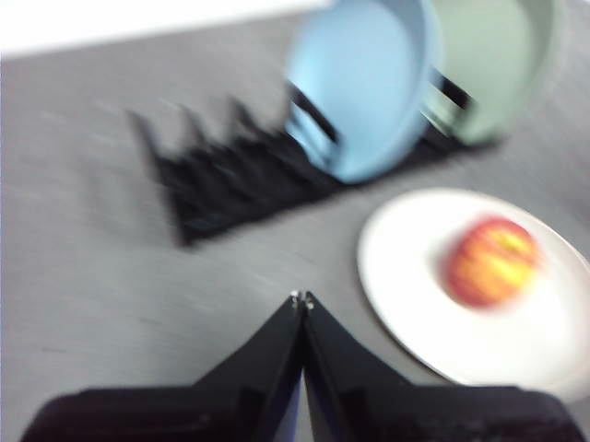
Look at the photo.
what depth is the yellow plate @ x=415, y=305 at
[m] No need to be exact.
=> That's 0.36 m.
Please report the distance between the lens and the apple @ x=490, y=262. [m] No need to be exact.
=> The depth is 0.33 m.
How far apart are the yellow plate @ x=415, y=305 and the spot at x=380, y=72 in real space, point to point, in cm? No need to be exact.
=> I get 24 cm.
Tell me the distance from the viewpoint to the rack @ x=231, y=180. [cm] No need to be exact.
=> That's 44 cm.
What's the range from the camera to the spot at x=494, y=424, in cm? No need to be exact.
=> 5 cm, roughly.
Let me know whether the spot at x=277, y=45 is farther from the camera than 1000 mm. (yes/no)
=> No
